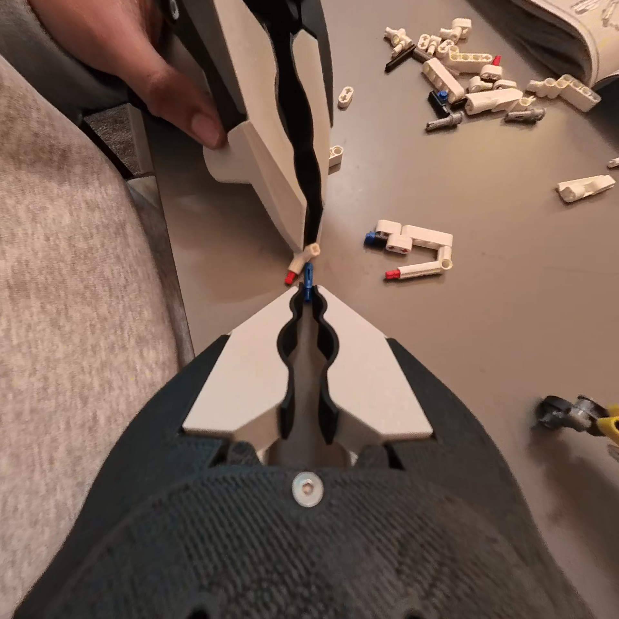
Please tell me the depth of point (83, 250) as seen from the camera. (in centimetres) 13.6 centimetres
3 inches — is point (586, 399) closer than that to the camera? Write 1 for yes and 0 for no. 0
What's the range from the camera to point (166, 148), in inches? 7.1 inches
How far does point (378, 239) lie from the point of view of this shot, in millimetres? 158 millimetres
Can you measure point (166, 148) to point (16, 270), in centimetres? 11.8 centimetres
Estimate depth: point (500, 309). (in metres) 0.156 metres
